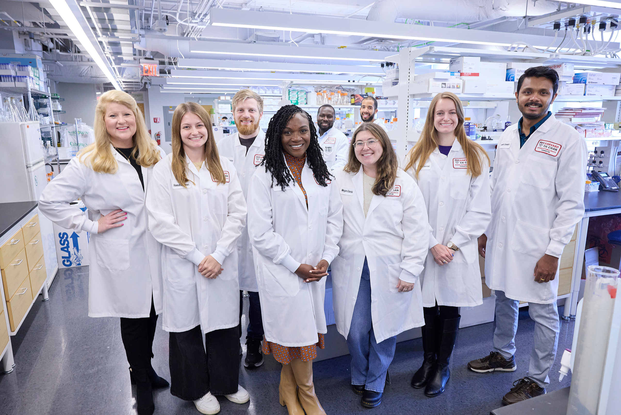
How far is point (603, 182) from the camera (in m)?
3.574
